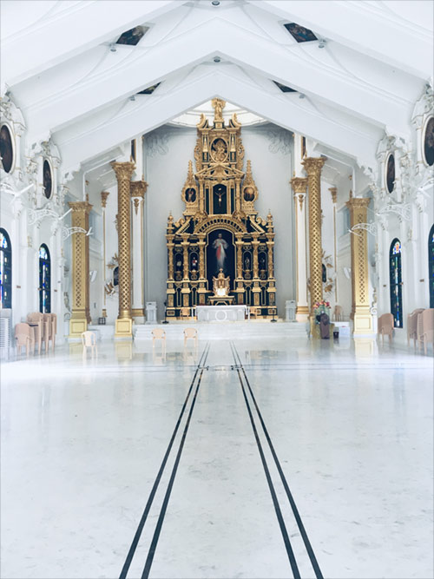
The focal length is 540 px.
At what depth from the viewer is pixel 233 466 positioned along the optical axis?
327cm

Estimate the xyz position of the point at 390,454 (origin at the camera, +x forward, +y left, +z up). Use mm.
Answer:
(3484, -1126, -1072)

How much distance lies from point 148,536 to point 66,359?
8.82m

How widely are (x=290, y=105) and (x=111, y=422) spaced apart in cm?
1401

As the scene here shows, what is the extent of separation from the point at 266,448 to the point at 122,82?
488 inches

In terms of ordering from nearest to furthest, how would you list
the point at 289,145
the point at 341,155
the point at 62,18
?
the point at 62,18 → the point at 341,155 → the point at 289,145

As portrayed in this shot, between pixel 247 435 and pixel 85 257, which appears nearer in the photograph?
pixel 247 435

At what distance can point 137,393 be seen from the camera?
6129 mm

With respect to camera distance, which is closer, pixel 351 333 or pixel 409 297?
pixel 409 297

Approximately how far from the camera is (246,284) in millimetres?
24422

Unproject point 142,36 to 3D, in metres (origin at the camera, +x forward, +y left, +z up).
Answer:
(12.66, 1.75, 5.97)

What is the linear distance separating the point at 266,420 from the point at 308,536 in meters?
2.26

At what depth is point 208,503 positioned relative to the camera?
2.68 m

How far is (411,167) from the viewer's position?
523 inches

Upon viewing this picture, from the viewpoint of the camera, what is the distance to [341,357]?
34.3 ft

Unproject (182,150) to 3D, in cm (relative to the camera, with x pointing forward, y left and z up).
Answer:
(2555, 163, 662)

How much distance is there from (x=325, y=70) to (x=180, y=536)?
1321 centimetres

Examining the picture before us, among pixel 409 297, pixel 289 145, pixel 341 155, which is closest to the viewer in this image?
pixel 409 297

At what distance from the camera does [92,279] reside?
22375mm

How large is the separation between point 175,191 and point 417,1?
16.5 metres

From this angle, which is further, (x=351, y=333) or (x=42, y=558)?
(x=351, y=333)

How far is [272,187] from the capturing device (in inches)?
1003

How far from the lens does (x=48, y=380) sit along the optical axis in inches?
292
